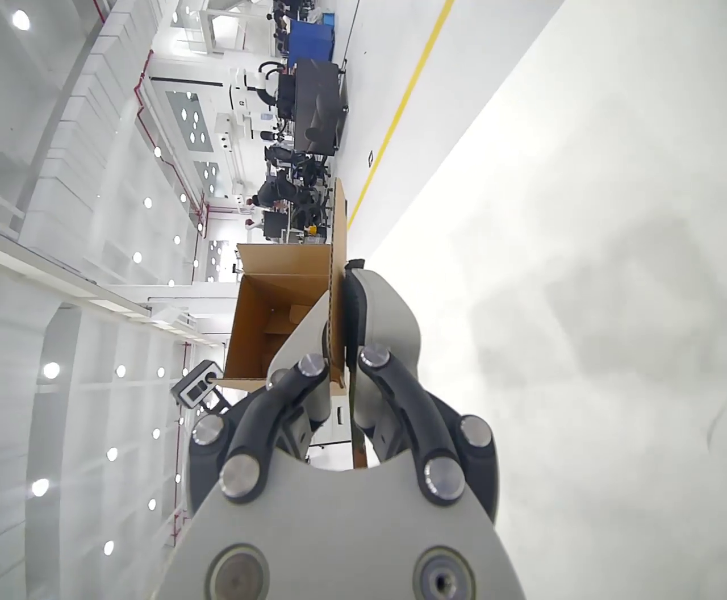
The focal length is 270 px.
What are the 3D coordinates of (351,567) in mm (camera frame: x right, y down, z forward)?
(-1, 49, 43)

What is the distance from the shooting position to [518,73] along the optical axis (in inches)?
8.98

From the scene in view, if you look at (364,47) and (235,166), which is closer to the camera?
(364,47)

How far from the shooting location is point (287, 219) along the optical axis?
12.149 feet

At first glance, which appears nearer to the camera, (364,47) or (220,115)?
(364,47)

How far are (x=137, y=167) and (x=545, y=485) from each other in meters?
6.355

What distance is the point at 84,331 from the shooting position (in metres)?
3.602

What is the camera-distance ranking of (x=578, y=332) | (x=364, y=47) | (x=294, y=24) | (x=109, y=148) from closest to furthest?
(x=578, y=332), (x=364, y=47), (x=294, y=24), (x=109, y=148)

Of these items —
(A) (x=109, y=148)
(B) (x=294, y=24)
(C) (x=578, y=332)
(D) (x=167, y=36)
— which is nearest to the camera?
(C) (x=578, y=332)

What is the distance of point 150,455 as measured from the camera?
4.475m

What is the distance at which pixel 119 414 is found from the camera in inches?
157.01

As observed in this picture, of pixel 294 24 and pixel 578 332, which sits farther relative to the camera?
pixel 294 24

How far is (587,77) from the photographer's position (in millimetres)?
170

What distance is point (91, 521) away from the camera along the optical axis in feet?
10.296

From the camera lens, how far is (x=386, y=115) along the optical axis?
1928 mm

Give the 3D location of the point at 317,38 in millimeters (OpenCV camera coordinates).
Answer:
(-435, -2850, 3016)

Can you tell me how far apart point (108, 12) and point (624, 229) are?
21.047 feet

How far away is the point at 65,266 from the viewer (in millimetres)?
3267

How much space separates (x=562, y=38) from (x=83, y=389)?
5.330 m

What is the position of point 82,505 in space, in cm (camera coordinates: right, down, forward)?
(-354.6, 288.7, 306.0)

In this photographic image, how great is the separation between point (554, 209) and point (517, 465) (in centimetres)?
22.8

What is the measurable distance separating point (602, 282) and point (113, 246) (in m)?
5.632

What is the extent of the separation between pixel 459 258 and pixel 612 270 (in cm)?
16.5
